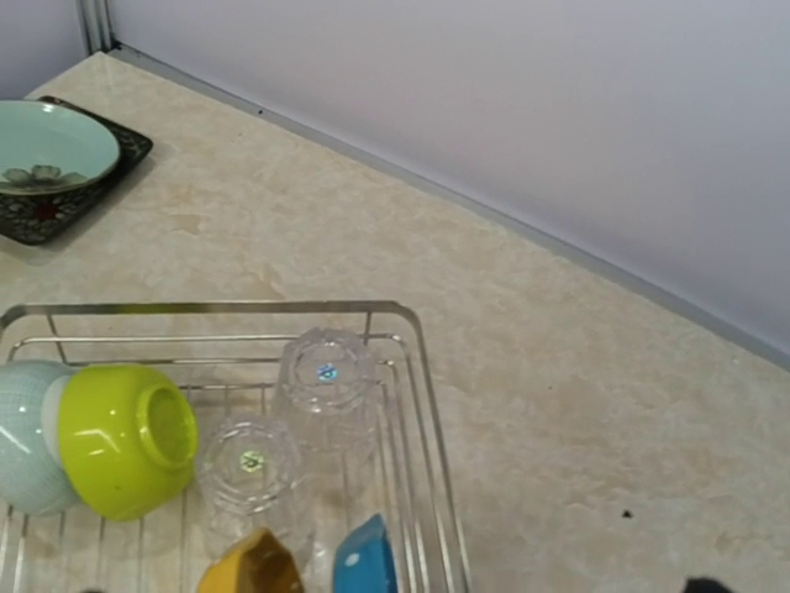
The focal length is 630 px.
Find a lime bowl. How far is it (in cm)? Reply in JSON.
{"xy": [127, 426], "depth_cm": 37.4}
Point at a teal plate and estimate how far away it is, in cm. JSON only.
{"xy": [56, 151], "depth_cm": 64.0}
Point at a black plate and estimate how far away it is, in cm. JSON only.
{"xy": [31, 221], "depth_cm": 56.7}
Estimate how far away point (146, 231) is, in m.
0.617
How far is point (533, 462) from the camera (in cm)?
51.8
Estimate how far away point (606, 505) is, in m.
0.501
